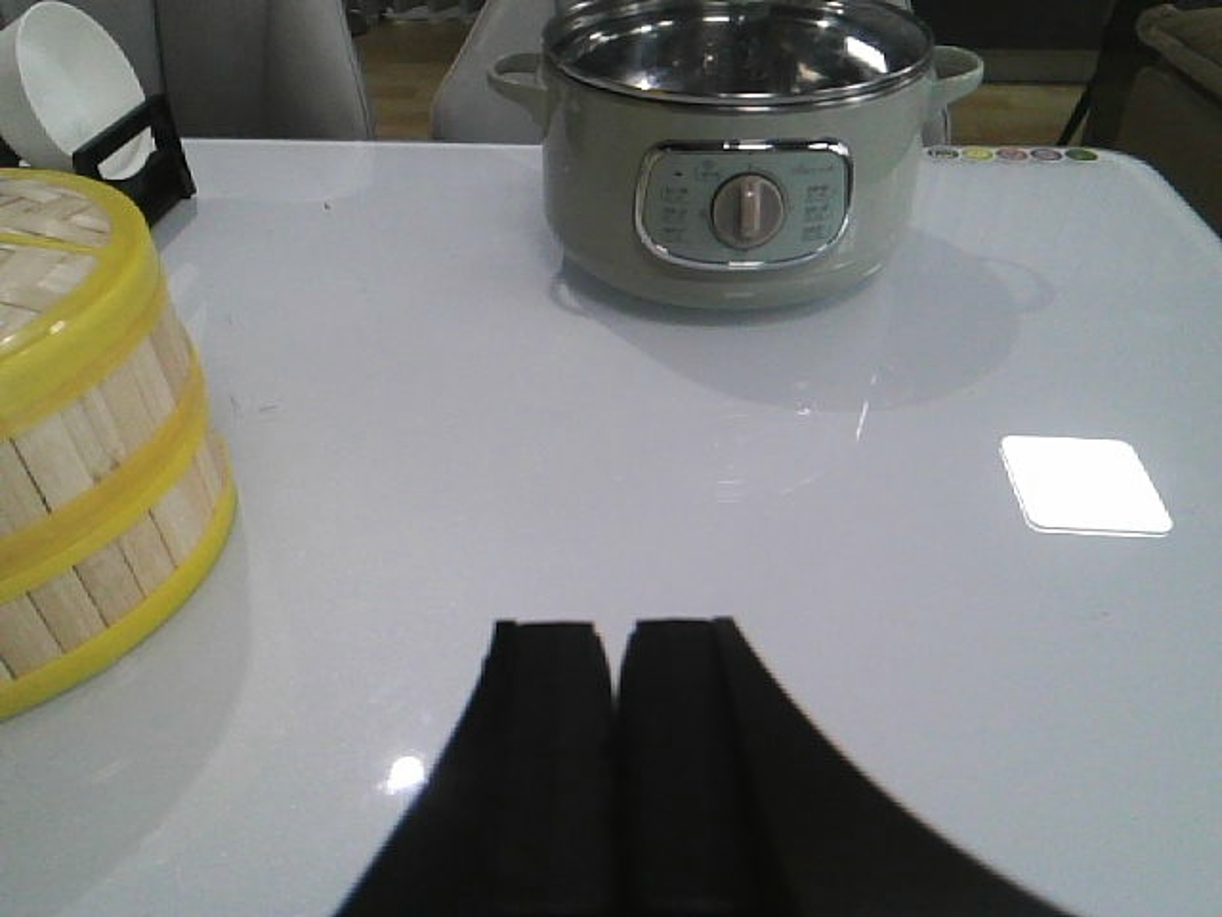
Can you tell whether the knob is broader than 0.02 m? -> Yes
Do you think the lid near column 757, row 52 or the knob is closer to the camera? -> The knob
